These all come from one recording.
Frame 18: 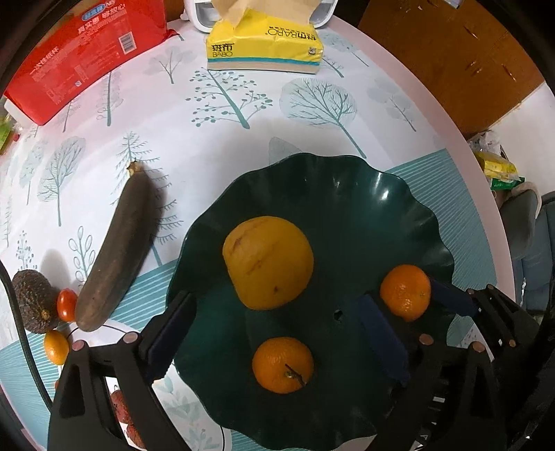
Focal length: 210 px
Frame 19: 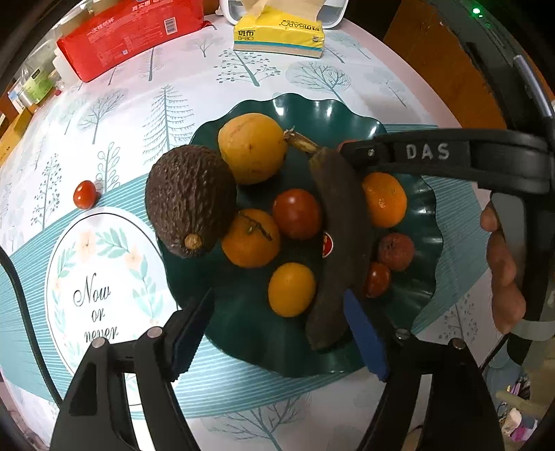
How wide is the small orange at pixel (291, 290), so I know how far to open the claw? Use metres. 0.03
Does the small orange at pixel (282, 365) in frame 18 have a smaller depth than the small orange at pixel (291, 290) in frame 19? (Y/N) Y
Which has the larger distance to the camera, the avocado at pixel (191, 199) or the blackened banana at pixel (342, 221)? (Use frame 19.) blackened banana
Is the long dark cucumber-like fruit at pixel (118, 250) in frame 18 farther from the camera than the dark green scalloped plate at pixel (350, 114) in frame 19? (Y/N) N
